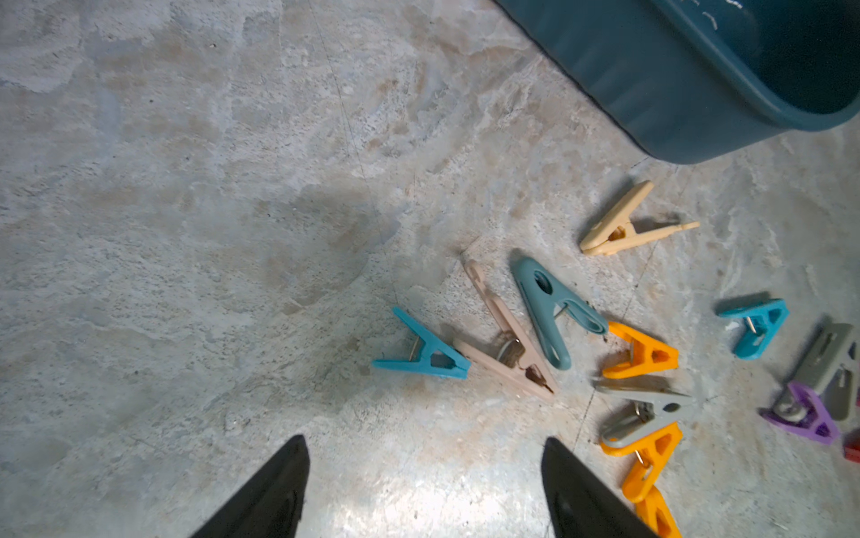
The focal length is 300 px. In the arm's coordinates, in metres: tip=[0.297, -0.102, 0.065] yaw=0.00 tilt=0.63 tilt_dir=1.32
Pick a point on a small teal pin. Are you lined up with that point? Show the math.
Small teal pin: at (425, 356)
Going straight down, the gripper lands at: (404, 397)
Offset right in the picture ~ 0.009 m
Offset up in the picture ~ 0.020 m
Picture right, in the arm's axes = (cos(yaw), sin(yaw)) = (cos(0.00), sin(0.00)) = (1.000, 0.000)
Picture up, in the arm's axes = (-sin(yaw), cos(yaw)) = (0.000, 1.000)
Move = offset right * picture right + offset up * picture up = 0.009 * (1.000, 0.000) + 0.020 * (0.000, 1.000) = (0.009, 0.020) m
New position = tip + move = (0.297, -0.102) + (0.009, 0.020) = (0.306, -0.082) m
Distance to move = sqrt(0.009**2 + 0.020**2) = 0.022 m
Lined up (within 0.02 m)? 0.022 >= 0.02, so no
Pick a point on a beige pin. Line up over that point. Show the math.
Beige pin: at (510, 346)
Going straight down, the gripper lands at: (404, 397)
Offset right in the picture ~ 0.057 m
Offset up in the picture ~ 0.023 m
Picture right, in the arm's axes = (cos(yaw), sin(yaw)) = (cos(0.00), sin(0.00)) = (1.000, 0.000)
Picture up, in the arm's axes = (-sin(yaw), cos(yaw)) = (0.000, 1.000)
Move = offset right * picture right + offset up * picture up = 0.057 * (1.000, 0.000) + 0.023 * (0.000, 1.000) = (0.057, 0.023) m
New position = tip + move = (0.297, -0.102) + (0.057, 0.023) = (0.354, -0.079) m
Distance to move = sqrt(0.057**2 + 0.023**2) = 0.061 m
Lined up to begin with (within 0.02 m)? 0.061 >= 0.02, so no
